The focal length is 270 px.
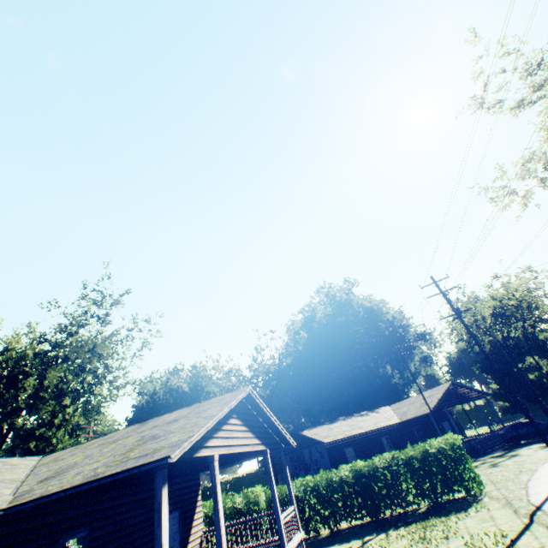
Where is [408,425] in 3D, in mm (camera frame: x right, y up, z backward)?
(15642, -17629, -31781)

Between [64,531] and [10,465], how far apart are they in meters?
4.37

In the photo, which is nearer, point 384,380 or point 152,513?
point 152,513

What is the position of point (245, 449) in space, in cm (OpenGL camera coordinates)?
(-109, -667, -1043)

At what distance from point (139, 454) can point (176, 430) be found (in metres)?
1.32

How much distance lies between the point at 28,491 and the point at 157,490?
383 cm

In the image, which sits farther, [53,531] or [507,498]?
[507,498]

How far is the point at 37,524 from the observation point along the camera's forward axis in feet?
25.4

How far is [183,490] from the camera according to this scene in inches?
536

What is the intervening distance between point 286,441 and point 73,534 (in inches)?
365

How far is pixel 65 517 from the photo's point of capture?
845 centimetres

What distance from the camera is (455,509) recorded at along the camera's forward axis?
13.4 metres

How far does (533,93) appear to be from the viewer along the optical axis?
604 inches

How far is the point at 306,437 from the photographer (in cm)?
2991

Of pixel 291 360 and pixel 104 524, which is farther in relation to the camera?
pixel 291 360

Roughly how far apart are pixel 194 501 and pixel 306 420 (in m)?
74.0

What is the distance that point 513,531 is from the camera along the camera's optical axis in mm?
9492

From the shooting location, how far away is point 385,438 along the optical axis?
1282 inches

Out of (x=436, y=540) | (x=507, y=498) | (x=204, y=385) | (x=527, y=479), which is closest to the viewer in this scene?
(x=436, y=540)

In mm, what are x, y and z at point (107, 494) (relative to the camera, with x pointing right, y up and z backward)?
(-6045, -8003, -9945)

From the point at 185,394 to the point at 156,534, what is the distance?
58.0 m

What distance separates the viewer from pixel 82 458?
29.0ft

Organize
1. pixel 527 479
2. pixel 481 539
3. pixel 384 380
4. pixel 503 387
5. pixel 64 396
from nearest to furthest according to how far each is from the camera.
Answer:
pixel 481 539, pixel 527 479, pixel 64 396, pixel 384 380, pixel 503 387
